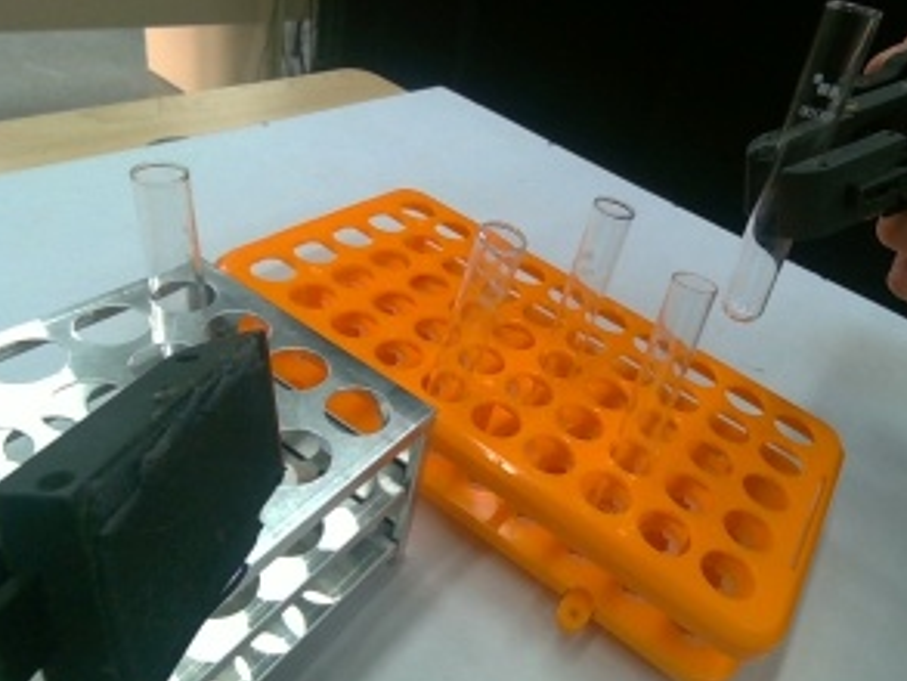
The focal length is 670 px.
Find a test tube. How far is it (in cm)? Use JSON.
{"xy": [846, 29], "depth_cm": 18.4}
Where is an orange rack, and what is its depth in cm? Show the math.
Pixel: (673, 549)
Endpoints: (227, 256), (801, 587)
Size in pixels = sqrt((801 - 227)^2 + (587 - 256)^2) = 663 px
True size ≈ 23.9 cm
Depth = focal length * true size / size in pixels = 670 * 23.9 / 663 = 24.2 cm
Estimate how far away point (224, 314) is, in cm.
20.5
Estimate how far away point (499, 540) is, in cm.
23.3
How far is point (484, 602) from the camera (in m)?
0.232
